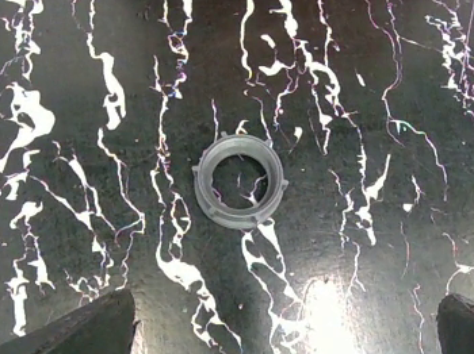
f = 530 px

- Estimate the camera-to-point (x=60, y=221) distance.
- 13.6 inches
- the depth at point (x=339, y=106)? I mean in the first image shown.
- 14.4 inches
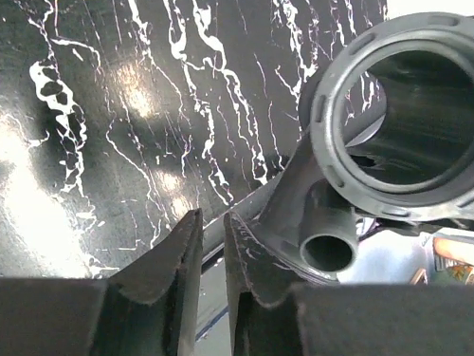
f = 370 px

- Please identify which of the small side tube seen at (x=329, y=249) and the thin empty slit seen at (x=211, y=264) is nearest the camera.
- The small side tube
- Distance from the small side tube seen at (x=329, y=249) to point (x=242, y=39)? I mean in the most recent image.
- 12.4 inches
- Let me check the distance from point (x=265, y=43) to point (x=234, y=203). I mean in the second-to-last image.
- 4.5 inches
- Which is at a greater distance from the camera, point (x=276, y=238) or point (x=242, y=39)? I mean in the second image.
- Point (x=242, y=39)
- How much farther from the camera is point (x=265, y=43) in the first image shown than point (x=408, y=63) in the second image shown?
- 9.0 inches
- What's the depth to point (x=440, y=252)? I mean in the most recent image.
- 33.6 inches
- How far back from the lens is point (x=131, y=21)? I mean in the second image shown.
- 12.3 inches
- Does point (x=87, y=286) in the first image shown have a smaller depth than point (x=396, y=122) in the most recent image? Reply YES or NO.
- NO
